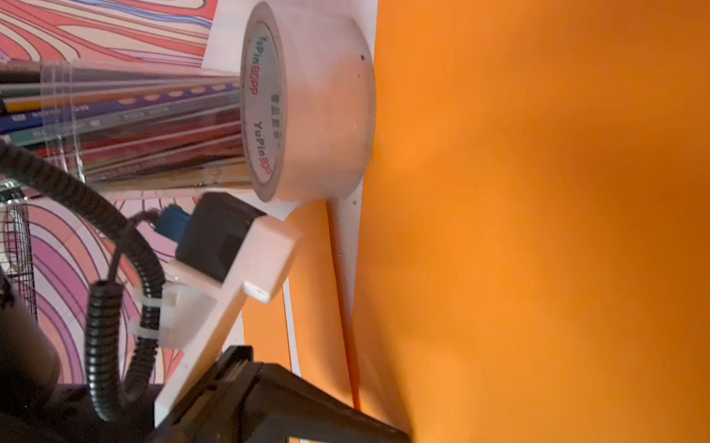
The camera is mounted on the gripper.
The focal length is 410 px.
<question>What distance is the point at (635,145) from the camera at?
(A) 20 mm
(B) 43 mm
(C) 94 mm</question>
<answer>C</answer>
<question>What distance is the point at (467,334) from the camera at?
(A) 91 mm
(B) 261 mm
(C) 54 mm
(D) 154 mm</question>
<answer>D</answer>
<question>What distance is the point at (445,103) from the camera at?
(A) 107 mm
(B) 151 mm</question>
<answer>B</answer>
<question>What distance is the point at (308,59) from the camera at?
(A) 347 mm
(B) 182 mm</question>
<answer>B</answer>
<question>What distance is the point at (171,344) from the camera at?
(A) 187 mm
(B) 33 mm
(C) 105 mm
(D) 59 mm</question>
<answer>A</answer>
<question>What distance is the point at (126,114) from the camera at?
(A) 252 mm
(B) 59 mm
(C) 122 mm
(D) 28 mm</question>
<answer>A</answer>
